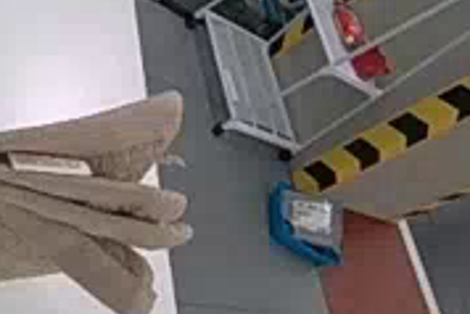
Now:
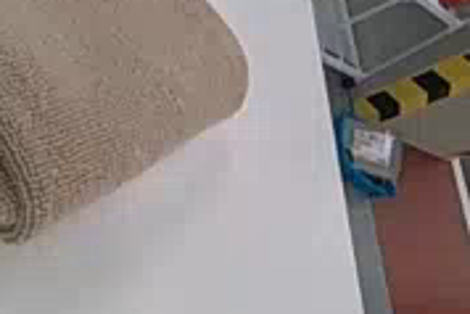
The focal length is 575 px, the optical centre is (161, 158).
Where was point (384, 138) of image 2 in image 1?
[322, 207]
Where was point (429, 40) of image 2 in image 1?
[354, 110]
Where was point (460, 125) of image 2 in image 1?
[395, 188]
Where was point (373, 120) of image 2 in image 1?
[312, 190]
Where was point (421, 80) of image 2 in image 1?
[351, 148]
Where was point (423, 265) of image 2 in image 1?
out of view
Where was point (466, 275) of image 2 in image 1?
out of view
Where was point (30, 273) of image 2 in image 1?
out of view
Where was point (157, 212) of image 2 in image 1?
out of view
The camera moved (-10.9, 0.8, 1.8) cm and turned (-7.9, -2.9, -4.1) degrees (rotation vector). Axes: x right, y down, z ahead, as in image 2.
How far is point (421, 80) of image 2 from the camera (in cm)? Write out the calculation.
In image 1: (351, 148)
Lens distortion: small
Corrected for the turn = (351, 148) rotated by (7.9, 2.9, 4.1) degrees = (389, 82)
Disparity in x = 389 − 421 = -32 px
Pixels from centre = 389 − 161 = 228 px
Depth = (focal length × move right − pixels from centre × move ahead) ÷ disparity = (575 × (-10.9) − 228 × 1.8) ÷ (-32) = (-6267.5 − 410.4) ÷ (-32) = -6677.9 ÷ (-32) = 208.7 cm
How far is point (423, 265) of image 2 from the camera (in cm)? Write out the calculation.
In image 1: out of view, so can't triangulate
Estimated depth ≈ 224.6 cm
